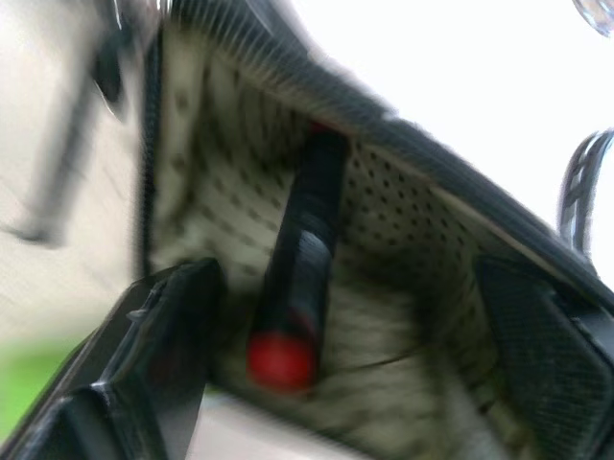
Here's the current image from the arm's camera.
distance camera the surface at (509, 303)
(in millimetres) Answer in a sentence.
Looking through the camera, the surface at (509, 303) is about 76 millimeters away.
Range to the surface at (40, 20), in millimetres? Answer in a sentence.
The camera is separated from the surface at (40, 20) by 119 millimeters.
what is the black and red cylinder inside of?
it's inside an open pouch with a dotted lining.
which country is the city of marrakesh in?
marrakesh is in morocco.
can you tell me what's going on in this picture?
a blurry close-up shows a black cylinder with a red end inside an open pouch with a dotted lining, with dark gripper fingers at the edges.
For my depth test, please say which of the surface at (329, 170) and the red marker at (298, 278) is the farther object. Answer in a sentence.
Between the surface at (329, 170) and the red marker at (298, 278), the one lying at greater depth is the surface at (329, 170).
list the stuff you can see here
black and red cylinder, open pouch, zipper, gripper fingers, bright green patch
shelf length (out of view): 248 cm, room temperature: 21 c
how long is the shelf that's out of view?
the shelf is 248 cm long.
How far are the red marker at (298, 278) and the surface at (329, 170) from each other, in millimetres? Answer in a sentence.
The straight-line distance between the red marker at (298, 278) and the surface at (329, 170) is 38 millimeters.
